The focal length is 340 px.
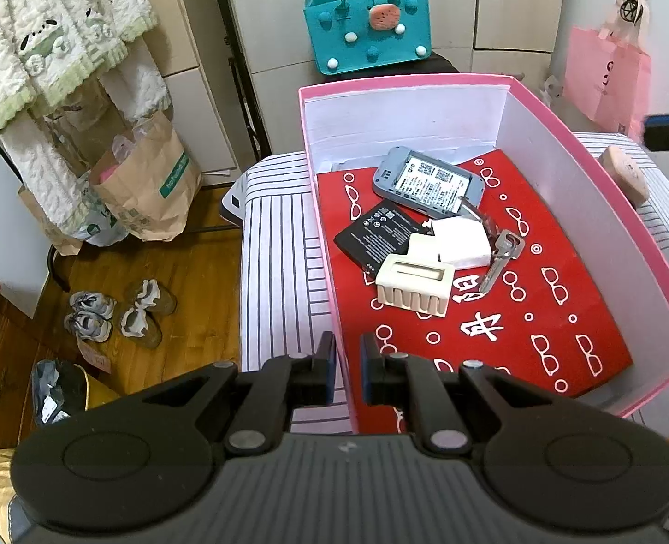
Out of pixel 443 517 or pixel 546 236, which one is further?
pixel 546 236

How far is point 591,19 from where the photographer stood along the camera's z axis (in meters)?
0.613

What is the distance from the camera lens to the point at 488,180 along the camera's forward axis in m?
0.298

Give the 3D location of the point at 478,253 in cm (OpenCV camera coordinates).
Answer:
(10.7, -1.4, 24.2)

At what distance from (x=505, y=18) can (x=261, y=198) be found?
104.3 cm

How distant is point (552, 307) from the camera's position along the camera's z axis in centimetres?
21.8

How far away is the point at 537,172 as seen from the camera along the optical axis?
26.4 centimetres

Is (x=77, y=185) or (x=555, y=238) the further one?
(x=77, y=185)

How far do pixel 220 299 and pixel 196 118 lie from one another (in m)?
0.638

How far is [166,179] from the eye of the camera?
36.44 inches

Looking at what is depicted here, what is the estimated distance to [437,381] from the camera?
82mm

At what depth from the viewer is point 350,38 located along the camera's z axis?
667 millimetres

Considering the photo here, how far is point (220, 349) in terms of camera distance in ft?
3.221

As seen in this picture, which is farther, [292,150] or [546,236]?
[292,150]

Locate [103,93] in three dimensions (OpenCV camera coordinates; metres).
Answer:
(-0.775, -0.583, 0.839)

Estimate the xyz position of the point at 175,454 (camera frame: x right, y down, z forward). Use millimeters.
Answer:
(-30, 34, 53)

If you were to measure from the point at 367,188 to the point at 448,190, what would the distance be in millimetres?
74

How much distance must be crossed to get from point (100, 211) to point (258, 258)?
0.941m

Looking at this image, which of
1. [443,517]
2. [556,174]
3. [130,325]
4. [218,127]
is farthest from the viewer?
[218,127]

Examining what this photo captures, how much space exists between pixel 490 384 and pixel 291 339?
0.621 feet

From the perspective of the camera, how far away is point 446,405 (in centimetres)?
7.1

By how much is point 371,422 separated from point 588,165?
237mm

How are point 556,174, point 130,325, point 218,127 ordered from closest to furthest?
point 556,174
point 130,325
point 218,127
